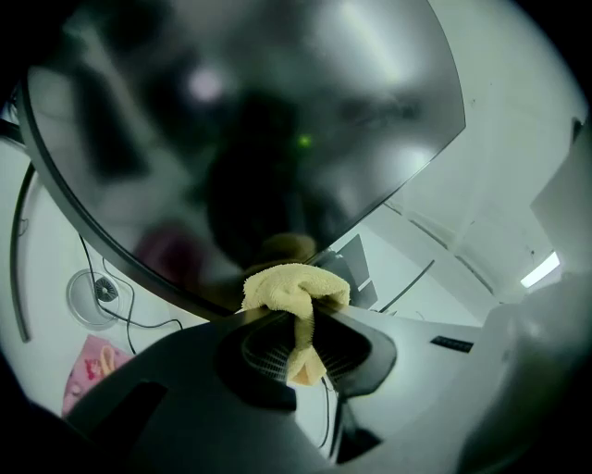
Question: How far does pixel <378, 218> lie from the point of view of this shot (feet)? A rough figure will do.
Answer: 12

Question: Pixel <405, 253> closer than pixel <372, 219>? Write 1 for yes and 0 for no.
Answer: 1

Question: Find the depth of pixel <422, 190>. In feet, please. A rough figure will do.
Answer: 8

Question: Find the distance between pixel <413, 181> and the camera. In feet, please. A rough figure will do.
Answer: 8

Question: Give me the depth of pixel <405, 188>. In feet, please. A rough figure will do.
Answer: 9

